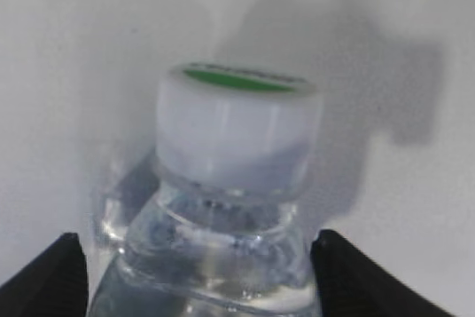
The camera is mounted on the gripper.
Which way and how far, on each of its three axes, should the hand travel to reach the white cap (inches)? Use signs: + is right and down and forward. -> 0.4, -1.4, -0.2
